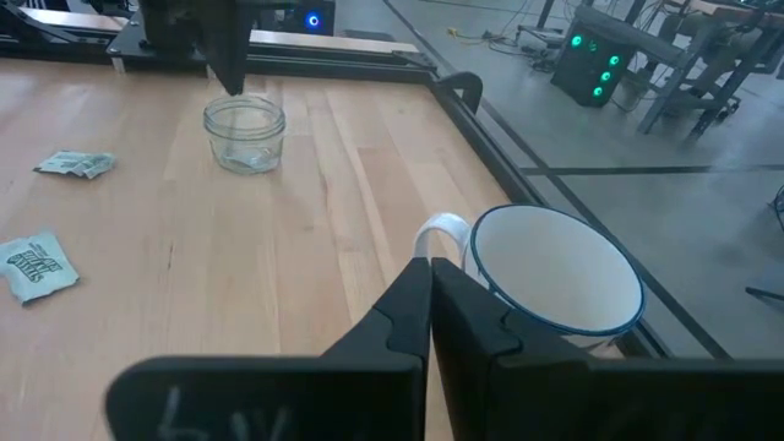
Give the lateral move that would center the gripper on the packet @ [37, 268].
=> From here, 0.25 meters to the left.
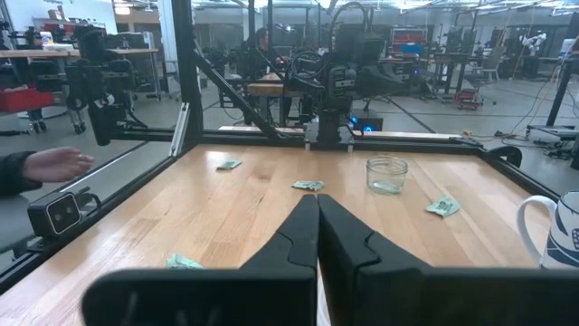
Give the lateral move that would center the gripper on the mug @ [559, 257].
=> From here, 0.25 meters to the right.
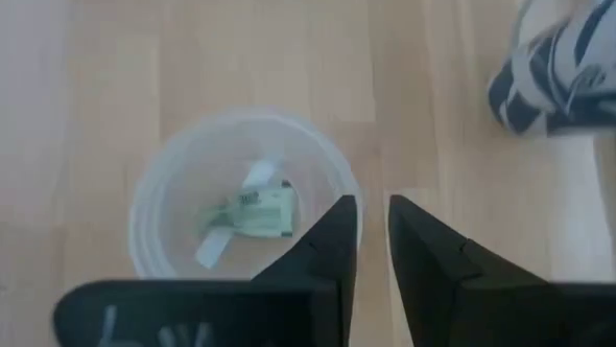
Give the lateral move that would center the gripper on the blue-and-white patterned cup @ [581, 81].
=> From here, 0.13 meters to the right.
